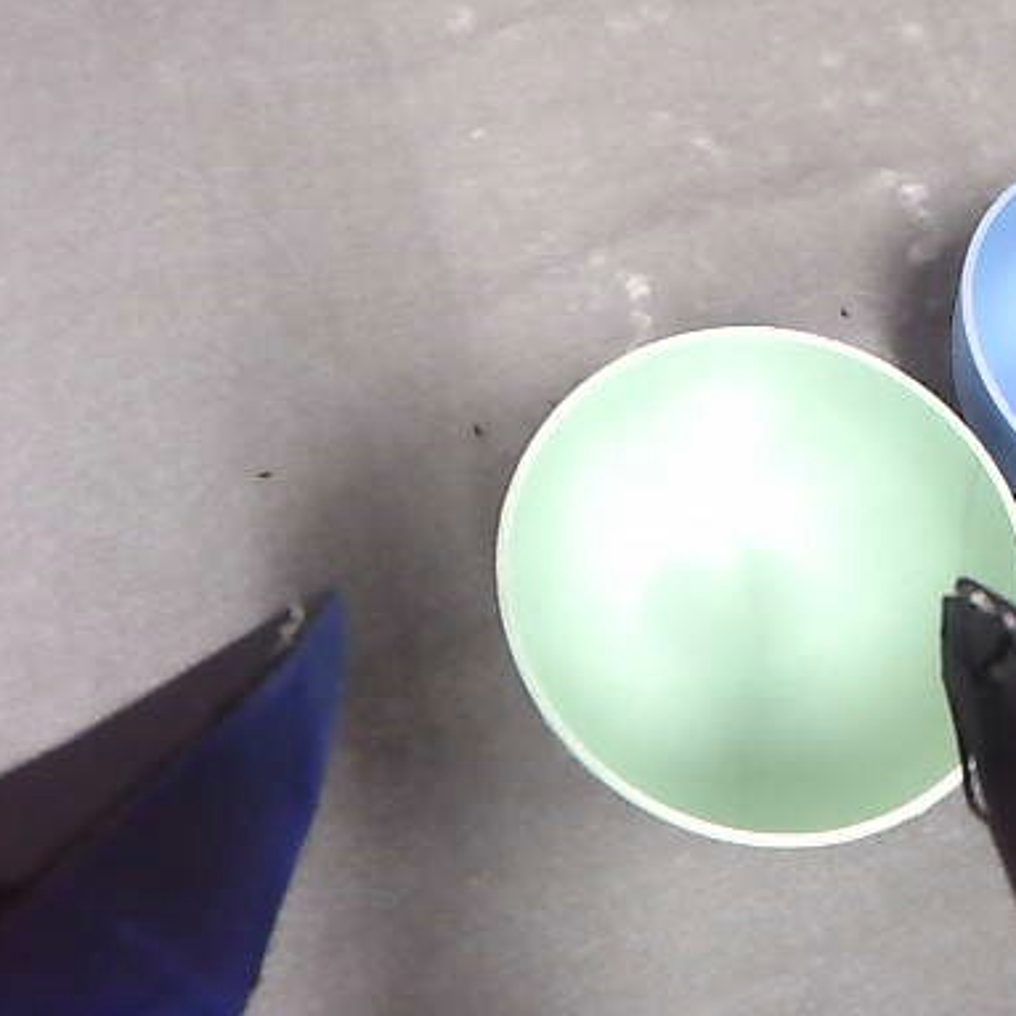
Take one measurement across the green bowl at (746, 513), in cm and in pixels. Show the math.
Real span ≈ 14.6 cm
Edges: (655, 812), (857, 350)
Span in the image = √((857 - 655)² + (812 - 350)²) = 504 px
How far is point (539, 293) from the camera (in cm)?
45.5
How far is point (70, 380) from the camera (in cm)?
42.7
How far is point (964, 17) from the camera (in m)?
0.535
